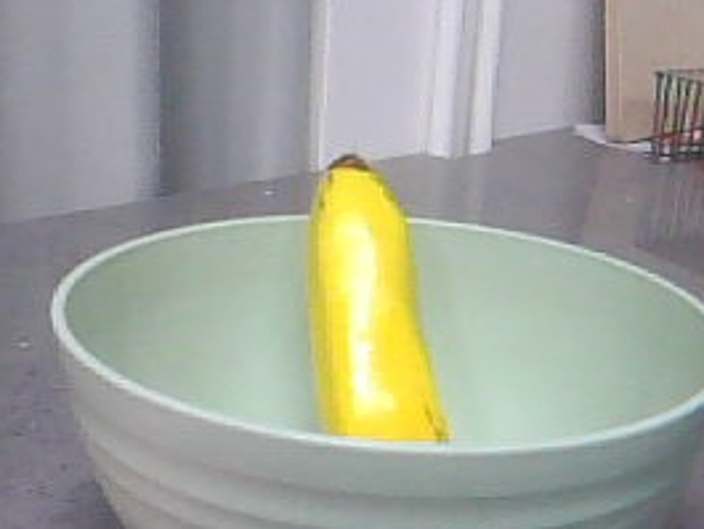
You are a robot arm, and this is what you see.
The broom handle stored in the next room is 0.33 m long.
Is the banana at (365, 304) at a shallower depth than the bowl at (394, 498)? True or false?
false
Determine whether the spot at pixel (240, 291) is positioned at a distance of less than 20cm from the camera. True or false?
false
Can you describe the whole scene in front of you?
A pale green bowl with a ridged outside sits on a grey surface, and a yellow banana stands up inside it, leaning above the rim. Behind it are grey and white upright panels, with a brown board and part of a dark wire basket at the upper right.
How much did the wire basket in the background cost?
I can't tell from the photo.
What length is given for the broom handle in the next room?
0.33 m
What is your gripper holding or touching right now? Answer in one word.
Nothing
